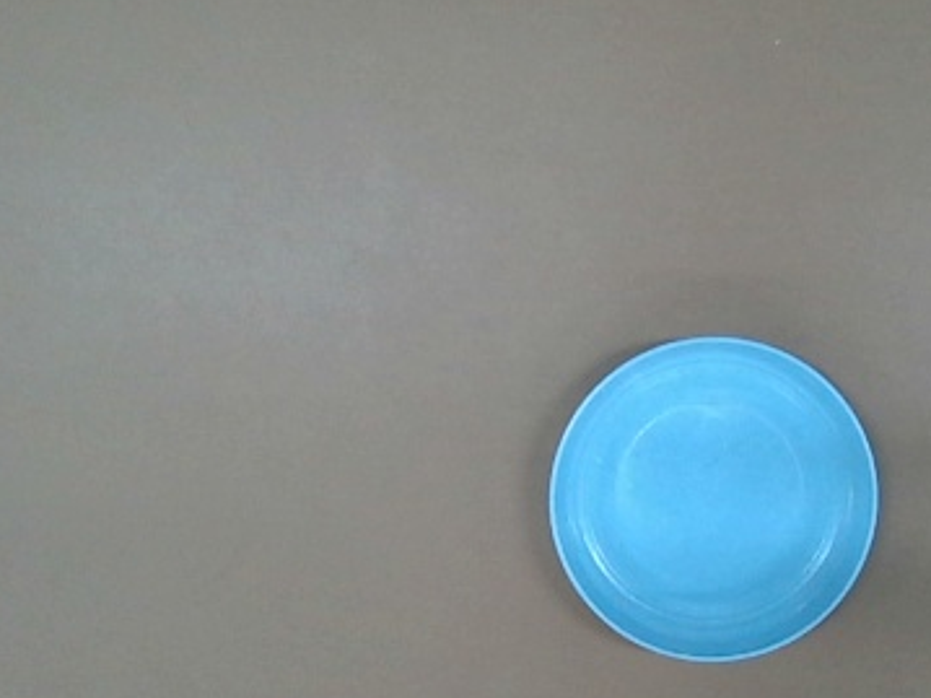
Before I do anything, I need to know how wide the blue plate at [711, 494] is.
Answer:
It measures about 20.0 cm.
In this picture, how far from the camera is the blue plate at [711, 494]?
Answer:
That's 63.2 cm.
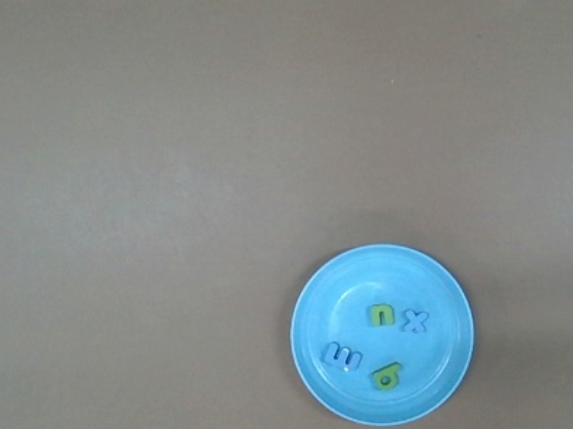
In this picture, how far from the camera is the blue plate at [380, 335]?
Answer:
That's 63.4 cm.
